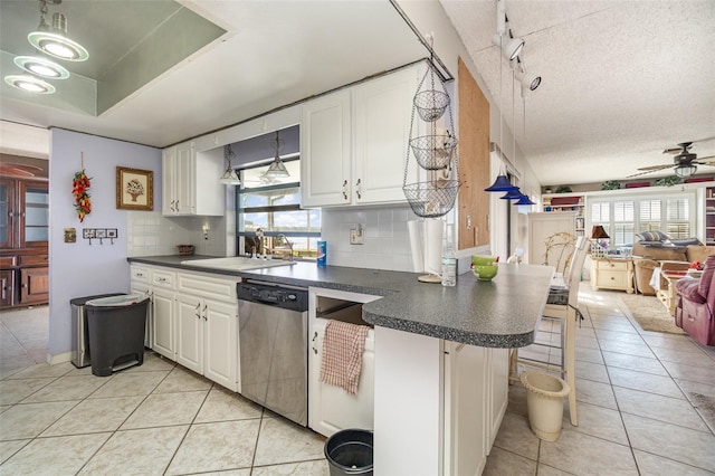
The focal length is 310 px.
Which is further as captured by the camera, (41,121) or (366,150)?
(41,121)

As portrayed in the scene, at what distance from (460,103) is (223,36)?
147 centimetres

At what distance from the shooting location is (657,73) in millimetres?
2553

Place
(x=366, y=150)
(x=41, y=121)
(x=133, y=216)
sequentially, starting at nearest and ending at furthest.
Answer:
(x=366, y=150) < (x=41, y=121) < (x=133, y=216)

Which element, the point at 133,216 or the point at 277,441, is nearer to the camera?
the point at 277,441

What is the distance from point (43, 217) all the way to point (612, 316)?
9137 mm

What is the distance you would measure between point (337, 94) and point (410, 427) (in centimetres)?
199

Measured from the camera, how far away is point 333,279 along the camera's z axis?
182 cm

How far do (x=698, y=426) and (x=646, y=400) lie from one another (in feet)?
1.04

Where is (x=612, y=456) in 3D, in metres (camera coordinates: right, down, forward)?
(1.39, 1.19, 1.72)

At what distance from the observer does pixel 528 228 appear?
5.86m

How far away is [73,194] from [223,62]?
239cm

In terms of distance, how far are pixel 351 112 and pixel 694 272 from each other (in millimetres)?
5151

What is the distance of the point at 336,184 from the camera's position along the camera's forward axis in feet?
7.13

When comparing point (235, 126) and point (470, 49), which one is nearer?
point (470, 49)

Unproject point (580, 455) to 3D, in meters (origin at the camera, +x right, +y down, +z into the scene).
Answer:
(1.23, 1.20, 1.73)

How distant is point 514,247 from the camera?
463 centimetres

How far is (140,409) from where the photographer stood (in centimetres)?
215

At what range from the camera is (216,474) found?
1.58 meters

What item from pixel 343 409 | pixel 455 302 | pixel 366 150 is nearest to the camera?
pixel 455 302

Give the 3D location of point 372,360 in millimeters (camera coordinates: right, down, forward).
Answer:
(75, 607, 1562)

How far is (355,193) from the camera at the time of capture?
2.08 metres

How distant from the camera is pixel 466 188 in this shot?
2.18 metres
